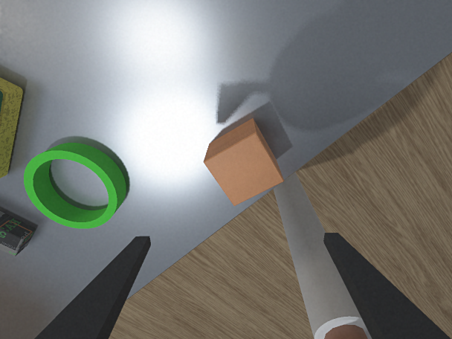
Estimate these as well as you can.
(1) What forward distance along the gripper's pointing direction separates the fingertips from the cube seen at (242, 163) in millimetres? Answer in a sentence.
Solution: Along where the gripper points, the separation between its tips and the cube seen at (242, 163) is 79 millimetres.
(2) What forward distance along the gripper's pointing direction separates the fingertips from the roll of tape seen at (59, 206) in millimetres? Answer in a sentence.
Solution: Along where the gripper points, the separation between its tips and the roll of tape is 126 millimetres.
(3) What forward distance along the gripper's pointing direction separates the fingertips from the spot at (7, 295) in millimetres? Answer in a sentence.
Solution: Along where the gripper points, the separation between its tips and the spot at (7, 295) is 144 millimetres.
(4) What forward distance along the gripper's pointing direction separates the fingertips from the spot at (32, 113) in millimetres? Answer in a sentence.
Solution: Along where the gripper points, the separation between its tips and the spot at (32, 113) is 134 millimetres.
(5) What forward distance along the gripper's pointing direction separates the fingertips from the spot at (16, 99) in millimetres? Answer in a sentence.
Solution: Along where the gripper points, the separation between its tips and the spot at (16, 99) is 125 millimetres.
